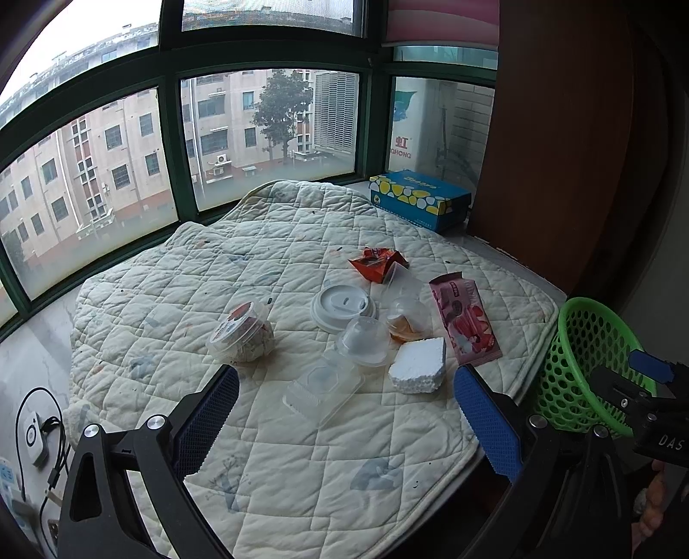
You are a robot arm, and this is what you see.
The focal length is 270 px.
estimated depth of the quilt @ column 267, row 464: 21.5cm.
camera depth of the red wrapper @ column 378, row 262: 43.7cm.
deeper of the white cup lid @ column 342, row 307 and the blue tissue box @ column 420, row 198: The blue tissue box.
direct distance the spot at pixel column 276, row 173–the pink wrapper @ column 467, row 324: 67.1cm.
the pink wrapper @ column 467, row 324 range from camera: 32.6cm.
